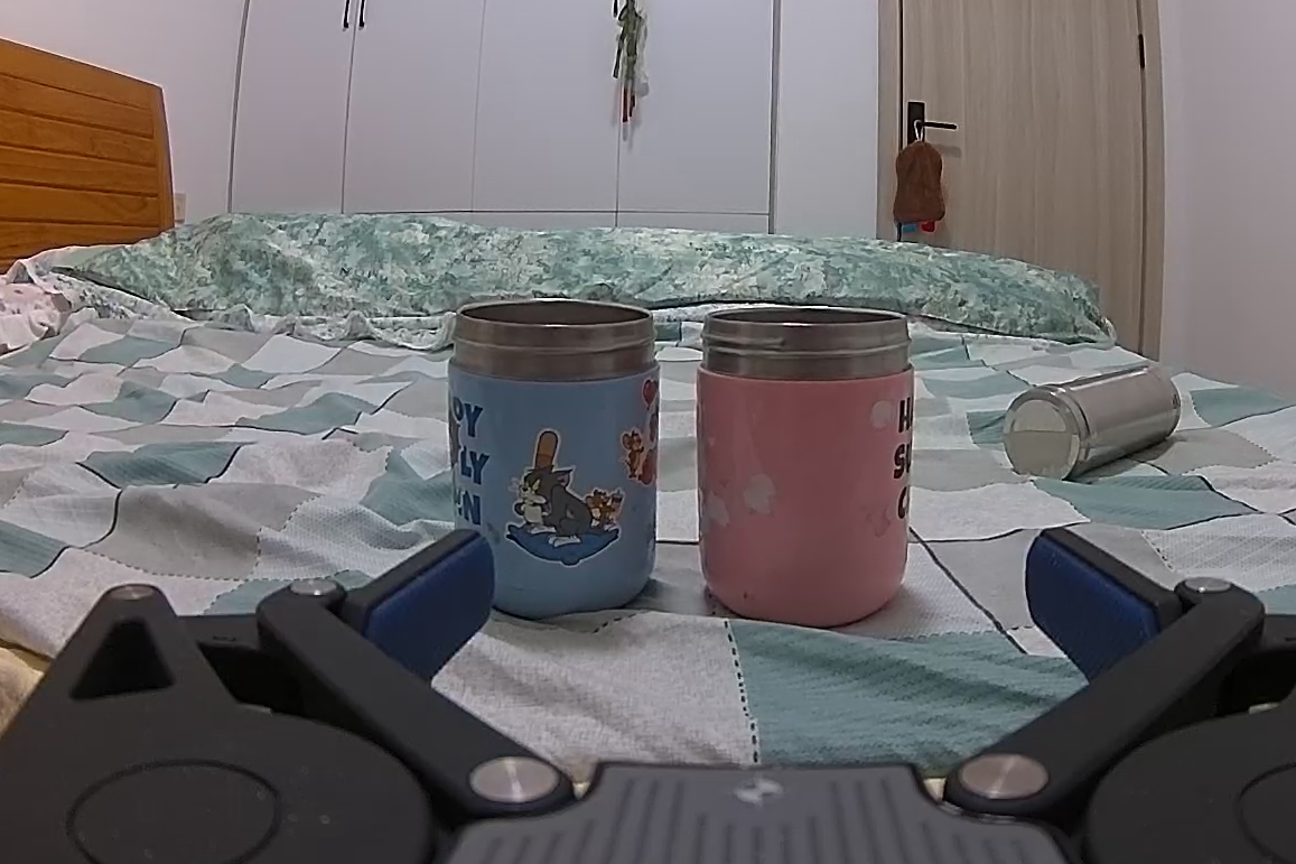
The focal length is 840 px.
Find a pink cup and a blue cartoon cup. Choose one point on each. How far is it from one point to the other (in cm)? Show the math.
Pink cup: at (807, 465), depth ≈ 27.6 cm
Blue cartoon cup: at (556, 475), depth ≈ 27.2 cm
Gap in the image plane ≈ 8.4 cm
Depth gap = 27.6 − 27.2 = 0.4 cm
Straight-line distance = √(gap in the image plane² + depth gap²) = √(8.4² + 0.4²) = 8.4 cm
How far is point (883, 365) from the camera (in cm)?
28.5
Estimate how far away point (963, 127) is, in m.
2.275
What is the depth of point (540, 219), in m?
2.236
